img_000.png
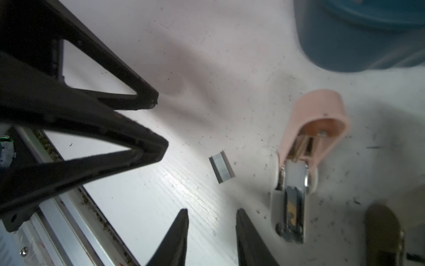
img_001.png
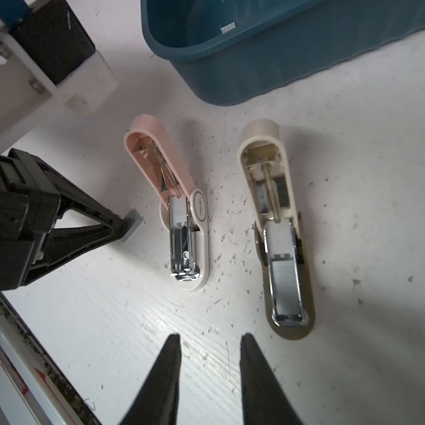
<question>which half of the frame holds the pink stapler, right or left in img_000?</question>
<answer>right</answer>
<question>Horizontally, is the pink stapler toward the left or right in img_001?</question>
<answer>left</answer>
